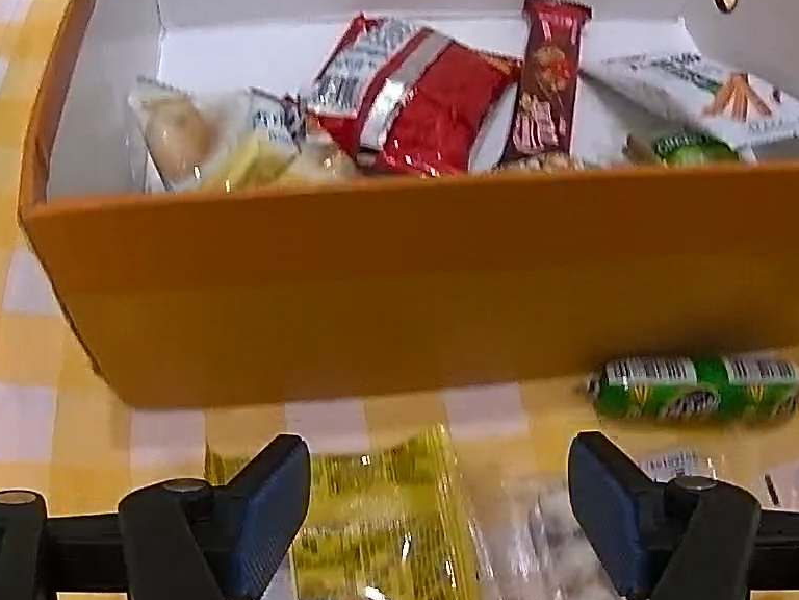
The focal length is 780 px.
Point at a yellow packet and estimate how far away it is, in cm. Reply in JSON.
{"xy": [379, 540], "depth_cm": 23.1}
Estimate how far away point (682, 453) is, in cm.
26.6
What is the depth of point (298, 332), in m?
0.226
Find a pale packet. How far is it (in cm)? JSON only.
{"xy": [186, 133], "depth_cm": 25.8}
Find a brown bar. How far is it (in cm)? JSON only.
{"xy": [547, 76], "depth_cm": 35.0}
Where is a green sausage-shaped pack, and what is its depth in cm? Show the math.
Location: (701, 389)
Edge pixels: (700, 358), (700, 423)
Apparent size = 423 - 358 = 65 px
True size ~ 2.3 cm
Distance = focal length * true size / apparent size = 780 * 2.3 / 65 = 27.6 cm
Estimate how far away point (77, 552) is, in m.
0.088
